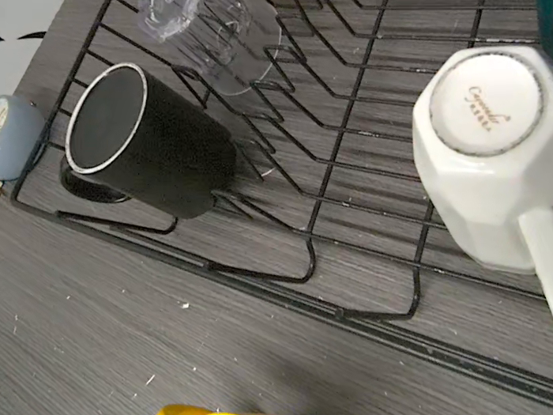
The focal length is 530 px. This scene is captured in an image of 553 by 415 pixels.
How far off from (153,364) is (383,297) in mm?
196

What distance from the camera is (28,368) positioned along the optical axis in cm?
51.2

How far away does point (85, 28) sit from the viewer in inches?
25.81

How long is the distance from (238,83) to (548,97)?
27.2 cm

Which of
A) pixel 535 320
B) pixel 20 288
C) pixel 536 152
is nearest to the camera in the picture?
pixel 536 152

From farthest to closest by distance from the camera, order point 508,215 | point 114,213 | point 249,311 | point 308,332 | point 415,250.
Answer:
point 114,213
point 249,311
point 308,332
point 415,250
point 508,215

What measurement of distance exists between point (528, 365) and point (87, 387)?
1.135 feet

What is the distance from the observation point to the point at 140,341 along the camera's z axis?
0.454 metres

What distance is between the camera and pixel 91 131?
14.83 inches

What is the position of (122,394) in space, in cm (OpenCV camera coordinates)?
(-12.1, 13.6, 44.6)

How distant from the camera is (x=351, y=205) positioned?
377mm

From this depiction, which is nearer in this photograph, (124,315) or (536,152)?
(536,152)

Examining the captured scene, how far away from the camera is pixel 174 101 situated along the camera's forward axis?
375 millimetres

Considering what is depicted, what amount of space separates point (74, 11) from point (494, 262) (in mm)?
614

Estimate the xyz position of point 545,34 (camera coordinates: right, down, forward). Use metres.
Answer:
(0.163, -0.098, 0.304)

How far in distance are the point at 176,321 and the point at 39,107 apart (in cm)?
35.3

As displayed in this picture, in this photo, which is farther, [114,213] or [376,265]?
[114,213]

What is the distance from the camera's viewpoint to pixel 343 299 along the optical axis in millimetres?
371

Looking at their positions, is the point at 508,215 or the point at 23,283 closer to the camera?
the point at 508,215

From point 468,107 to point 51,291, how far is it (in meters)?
0.443

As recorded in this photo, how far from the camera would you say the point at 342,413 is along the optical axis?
1.144 feet

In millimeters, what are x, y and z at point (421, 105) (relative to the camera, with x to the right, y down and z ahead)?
(65, -43, 232)

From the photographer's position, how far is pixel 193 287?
0.442 meters
